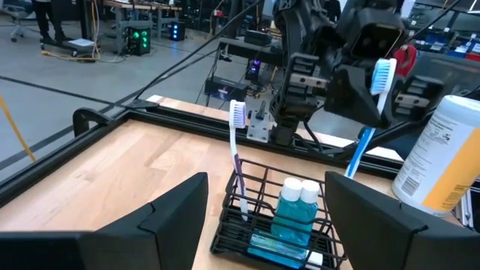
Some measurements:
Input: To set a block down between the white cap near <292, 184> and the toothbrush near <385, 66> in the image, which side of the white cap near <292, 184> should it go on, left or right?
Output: Right
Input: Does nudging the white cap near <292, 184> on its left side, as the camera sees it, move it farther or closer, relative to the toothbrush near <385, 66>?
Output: Closer
